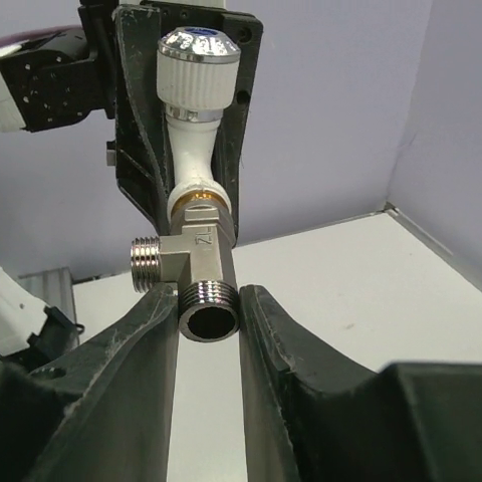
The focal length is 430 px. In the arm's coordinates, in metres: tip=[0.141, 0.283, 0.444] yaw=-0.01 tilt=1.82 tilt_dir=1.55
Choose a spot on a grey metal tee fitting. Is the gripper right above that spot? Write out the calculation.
Grey metal tee fitting: at (186, 258)
Where the gripper would land: (209, 292)
Error right in the picture ≈ -0.008 m
Error up in the picture ≈ 0.011 m
Picture right, in the arm's axes = (cos(yaw), sin(yaw)) = (cos(-0.01), sin(-0.01)) = (1.000, -0.010)
Picture up, in the arm's axes = (-sin(yaw), cos(yaw)) = (0.010, 1.000)
Move = error right × picture right + error up × picture up = -0.008 × (1.000, -0.010) + 0.011 × (0.010, 1.000) = (-0.008, 0.011) m
Target = tip + move = (0.141, 0.283) + (-0.008, 0.011) = (0.133, 0.294) m
Distance to move = √((-0.008)² + 0.011²) = 0.014 m
Lined up (within 0.02 m)? 0.014 < 0.02, so yes
